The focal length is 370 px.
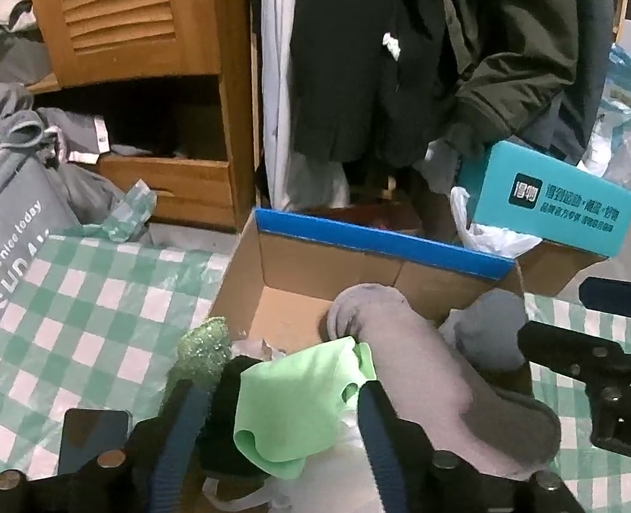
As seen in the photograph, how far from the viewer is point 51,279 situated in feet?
1.173

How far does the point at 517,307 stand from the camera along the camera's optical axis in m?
0.216

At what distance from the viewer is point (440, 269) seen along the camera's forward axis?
0.962 ft

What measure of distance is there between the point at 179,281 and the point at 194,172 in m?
0.444

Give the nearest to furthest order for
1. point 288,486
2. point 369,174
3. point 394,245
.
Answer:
point 288,486
point 394,245
point 369,174

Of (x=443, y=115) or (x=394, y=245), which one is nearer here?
(x=394, y=245)

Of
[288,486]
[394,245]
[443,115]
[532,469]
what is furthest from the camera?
[443,115]

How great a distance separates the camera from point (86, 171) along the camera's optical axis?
729 mm

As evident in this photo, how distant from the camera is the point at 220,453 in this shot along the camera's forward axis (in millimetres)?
185

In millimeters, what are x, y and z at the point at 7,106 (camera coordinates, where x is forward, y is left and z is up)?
(474, 568, 309)

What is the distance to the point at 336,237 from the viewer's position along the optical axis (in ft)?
0.956

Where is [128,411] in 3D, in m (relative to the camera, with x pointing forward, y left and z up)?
(0.287, 0.171, -0.142)

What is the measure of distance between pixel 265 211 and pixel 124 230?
0.315m

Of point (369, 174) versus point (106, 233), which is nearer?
point (106, 233)

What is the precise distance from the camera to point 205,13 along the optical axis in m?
0.479

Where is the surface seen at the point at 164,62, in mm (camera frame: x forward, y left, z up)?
(549, 254, 352)

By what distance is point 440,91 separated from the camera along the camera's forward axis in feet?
1.832

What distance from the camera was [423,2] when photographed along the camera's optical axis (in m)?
0.408

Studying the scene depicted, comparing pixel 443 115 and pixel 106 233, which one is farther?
pixel 443 115

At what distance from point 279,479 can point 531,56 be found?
0.553m

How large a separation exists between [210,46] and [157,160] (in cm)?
31.2

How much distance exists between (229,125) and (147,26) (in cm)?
25.1

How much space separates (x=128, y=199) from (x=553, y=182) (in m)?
0.685
